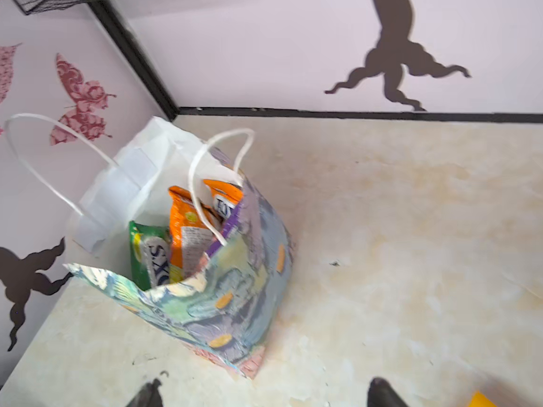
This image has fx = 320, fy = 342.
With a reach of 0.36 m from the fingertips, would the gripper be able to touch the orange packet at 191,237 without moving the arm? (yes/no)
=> yes
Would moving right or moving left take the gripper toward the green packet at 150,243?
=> left
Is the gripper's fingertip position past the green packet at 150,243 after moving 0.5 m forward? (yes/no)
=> yes
